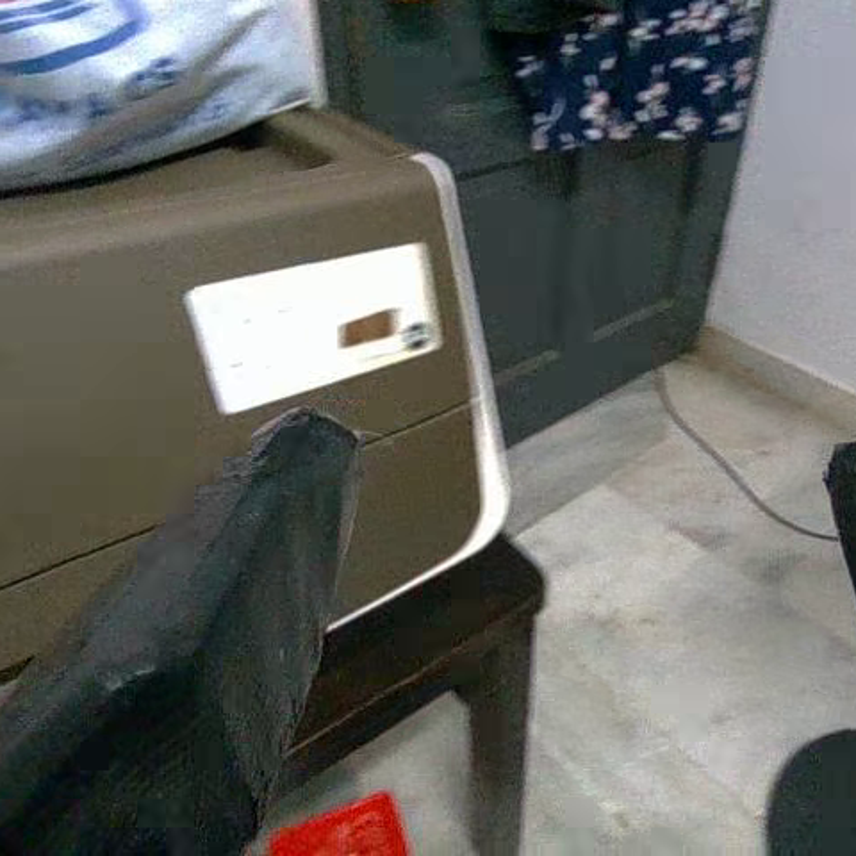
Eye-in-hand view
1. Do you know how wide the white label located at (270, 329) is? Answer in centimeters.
Best guess: 4.9 centimeters.
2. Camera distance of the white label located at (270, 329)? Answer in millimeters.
Estimated at 285 millimeters.
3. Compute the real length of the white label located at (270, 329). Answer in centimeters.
About 10.2 centimeters, I think.
